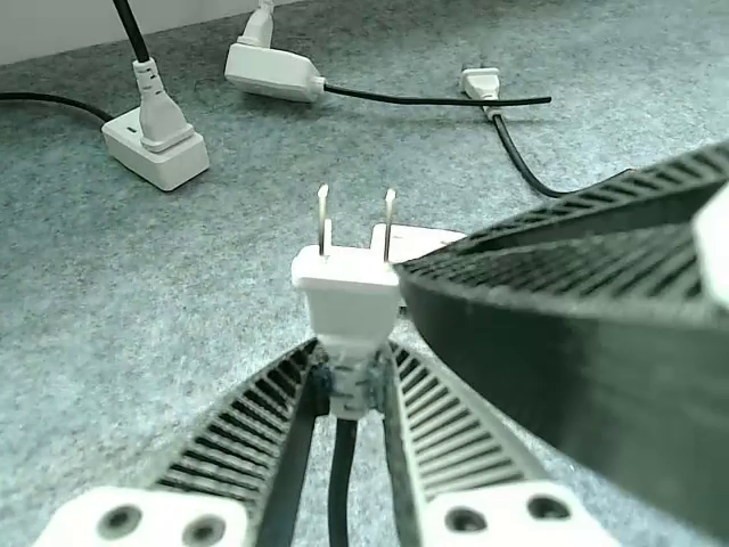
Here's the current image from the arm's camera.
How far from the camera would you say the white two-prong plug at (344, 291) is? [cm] 10.3
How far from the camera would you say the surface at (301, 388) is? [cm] 10.6
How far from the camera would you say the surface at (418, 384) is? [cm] 10.4
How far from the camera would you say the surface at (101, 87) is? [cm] 31.9
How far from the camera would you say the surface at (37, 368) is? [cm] 19.3
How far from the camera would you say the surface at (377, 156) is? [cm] 28.0
